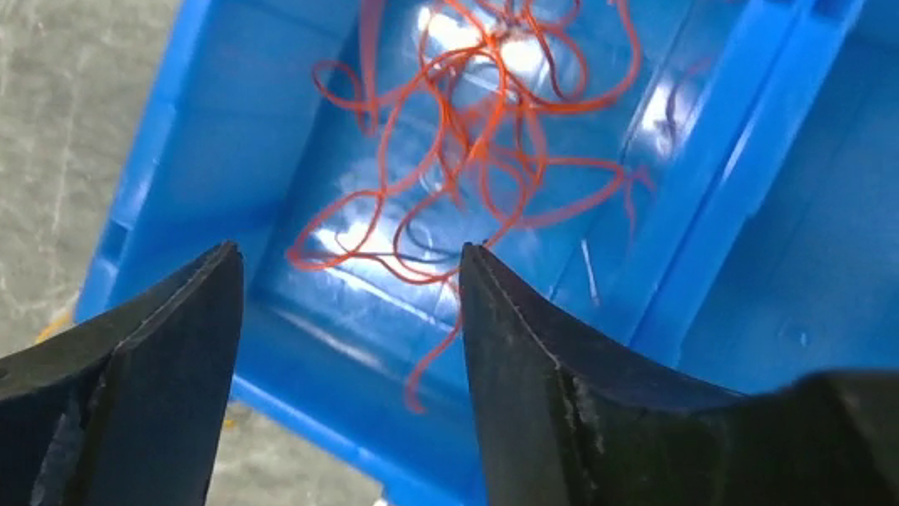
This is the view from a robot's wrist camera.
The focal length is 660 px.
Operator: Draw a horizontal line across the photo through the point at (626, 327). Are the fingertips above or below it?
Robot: above
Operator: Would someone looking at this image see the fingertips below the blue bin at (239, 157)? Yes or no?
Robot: yes
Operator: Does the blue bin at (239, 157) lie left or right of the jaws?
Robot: left
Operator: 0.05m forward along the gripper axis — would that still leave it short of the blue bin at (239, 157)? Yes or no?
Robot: yes
